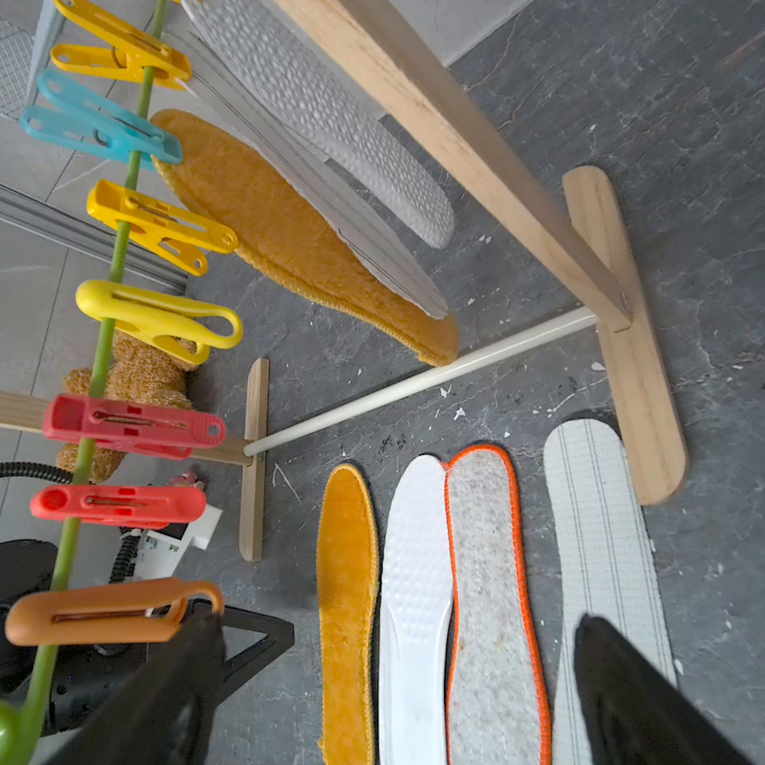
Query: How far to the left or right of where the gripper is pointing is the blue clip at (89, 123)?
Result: My estimate is 126 mm left.
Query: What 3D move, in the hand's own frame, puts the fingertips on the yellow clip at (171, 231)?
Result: To get to the yellow clip at (171, 231): 101 mm left, 51 mm up and 136 mm forward.
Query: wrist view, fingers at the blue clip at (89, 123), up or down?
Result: Looks like up.
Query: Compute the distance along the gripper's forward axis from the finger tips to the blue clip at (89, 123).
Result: 139 mm.
